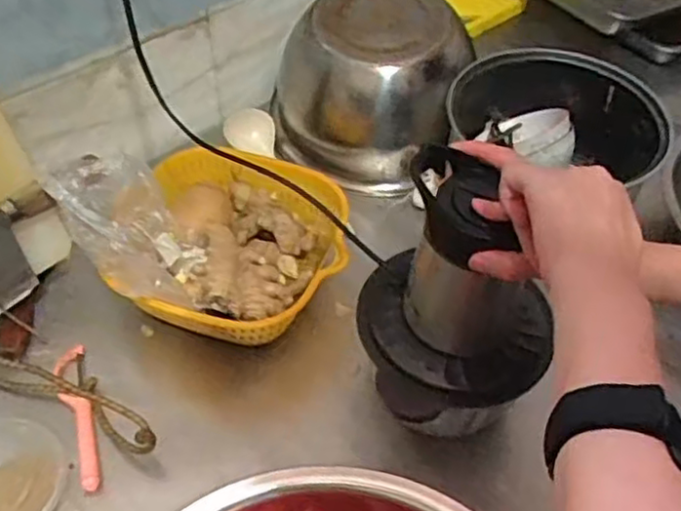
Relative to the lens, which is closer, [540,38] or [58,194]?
[58,194]

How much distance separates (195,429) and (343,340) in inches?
6.42

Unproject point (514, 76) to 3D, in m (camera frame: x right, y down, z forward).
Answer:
(0.180, -0.184, 0.719)

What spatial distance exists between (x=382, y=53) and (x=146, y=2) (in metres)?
0.25

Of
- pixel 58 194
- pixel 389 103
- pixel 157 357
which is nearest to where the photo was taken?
pixel 58 194

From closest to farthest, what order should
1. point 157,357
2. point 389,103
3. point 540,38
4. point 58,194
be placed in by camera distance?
point 58,194, point 157,357, point 389,103, point 540,38

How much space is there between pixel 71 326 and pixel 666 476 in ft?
1.77

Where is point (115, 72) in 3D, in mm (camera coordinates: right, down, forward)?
(-233, -188, 716)

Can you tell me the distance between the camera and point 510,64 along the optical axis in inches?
27.87

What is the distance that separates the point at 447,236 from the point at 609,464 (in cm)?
21.4

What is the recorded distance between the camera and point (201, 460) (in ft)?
1.97

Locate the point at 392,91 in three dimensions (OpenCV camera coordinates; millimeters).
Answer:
(54, -170, 721)

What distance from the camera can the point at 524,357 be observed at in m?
0.55

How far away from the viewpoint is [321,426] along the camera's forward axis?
607 mm

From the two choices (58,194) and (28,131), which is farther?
(28,131)

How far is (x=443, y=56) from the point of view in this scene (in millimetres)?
708

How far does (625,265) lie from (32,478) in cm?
48.1

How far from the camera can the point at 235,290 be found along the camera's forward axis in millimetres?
632

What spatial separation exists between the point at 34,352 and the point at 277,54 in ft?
1.39

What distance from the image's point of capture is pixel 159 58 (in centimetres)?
74.4

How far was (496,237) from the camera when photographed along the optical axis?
18.60 inches

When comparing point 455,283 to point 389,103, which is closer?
point 455,283

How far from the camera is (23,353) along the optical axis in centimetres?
63.9
